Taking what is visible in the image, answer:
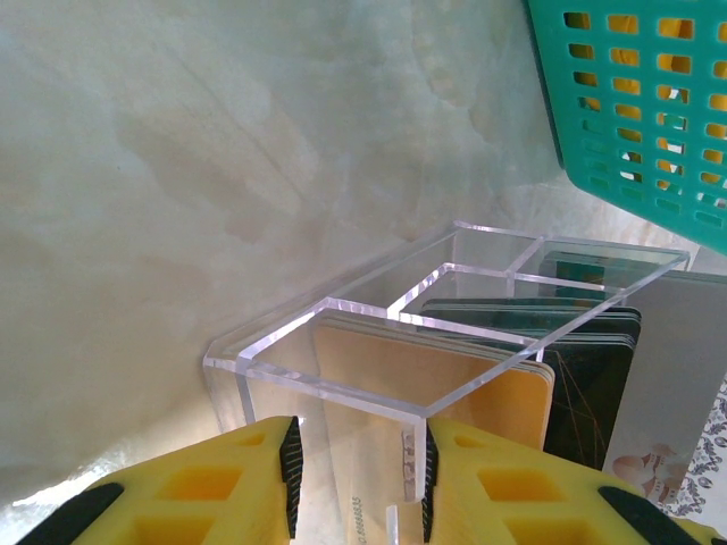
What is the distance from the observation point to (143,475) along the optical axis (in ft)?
0.216

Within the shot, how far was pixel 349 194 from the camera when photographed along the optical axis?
0.375 feet

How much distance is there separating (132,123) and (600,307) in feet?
0.359

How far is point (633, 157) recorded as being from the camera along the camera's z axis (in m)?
0.161

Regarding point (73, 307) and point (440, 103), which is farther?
point (440, 103)

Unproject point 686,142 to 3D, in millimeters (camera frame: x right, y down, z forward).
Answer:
(101, -41, 135)

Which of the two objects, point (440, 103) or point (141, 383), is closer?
point (141, 383)

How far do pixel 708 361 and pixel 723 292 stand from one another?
23 millimetres

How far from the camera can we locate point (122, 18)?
6.9cm

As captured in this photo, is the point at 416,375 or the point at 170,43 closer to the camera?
the point at 170,43

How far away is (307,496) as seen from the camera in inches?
5.25

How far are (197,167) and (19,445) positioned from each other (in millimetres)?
58

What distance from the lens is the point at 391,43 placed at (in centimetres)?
10.9

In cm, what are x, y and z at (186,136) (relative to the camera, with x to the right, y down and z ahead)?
(-3.1, -2.6, 8.1)

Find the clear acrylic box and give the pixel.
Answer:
(341, 311)

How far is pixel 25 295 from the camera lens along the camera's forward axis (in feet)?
0.231

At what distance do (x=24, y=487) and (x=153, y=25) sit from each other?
0.273 ft

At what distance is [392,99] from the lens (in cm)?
11.5
